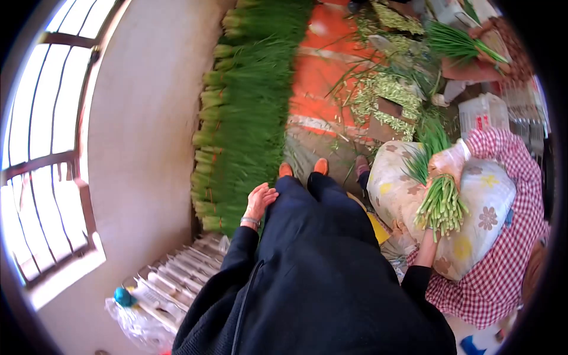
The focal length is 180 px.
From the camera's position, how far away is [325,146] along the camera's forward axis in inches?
47.56

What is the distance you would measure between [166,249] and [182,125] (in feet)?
2.493

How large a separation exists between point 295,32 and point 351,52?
0.430m

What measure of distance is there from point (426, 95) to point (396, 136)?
18.85 inches

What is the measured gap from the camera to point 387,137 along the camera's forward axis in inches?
39.94

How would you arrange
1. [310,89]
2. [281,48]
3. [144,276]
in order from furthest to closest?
[310,89] > [281,48] > [144,276]

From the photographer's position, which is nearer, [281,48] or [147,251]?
[147,251]

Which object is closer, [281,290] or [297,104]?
[281,290]

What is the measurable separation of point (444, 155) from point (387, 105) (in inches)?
28.80

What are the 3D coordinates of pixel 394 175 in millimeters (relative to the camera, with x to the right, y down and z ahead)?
(523, -17, 701)

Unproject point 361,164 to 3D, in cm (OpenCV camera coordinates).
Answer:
(56.5, -10.1, 115.2)

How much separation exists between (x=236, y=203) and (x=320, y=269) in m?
1.057

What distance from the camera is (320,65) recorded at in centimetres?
105.9

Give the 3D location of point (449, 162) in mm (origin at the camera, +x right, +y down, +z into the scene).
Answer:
(451, -45, 318)

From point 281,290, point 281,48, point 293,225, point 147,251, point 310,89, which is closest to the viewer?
point 281,290

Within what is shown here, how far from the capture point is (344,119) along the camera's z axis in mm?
1141

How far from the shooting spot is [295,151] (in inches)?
48.44

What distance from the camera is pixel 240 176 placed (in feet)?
3.903

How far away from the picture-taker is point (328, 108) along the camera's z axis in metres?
1.140

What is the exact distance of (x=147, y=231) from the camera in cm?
70.9

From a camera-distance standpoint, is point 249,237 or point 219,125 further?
point 219,125

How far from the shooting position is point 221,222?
3.995 ft

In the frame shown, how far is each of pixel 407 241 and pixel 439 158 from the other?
295 millimetres
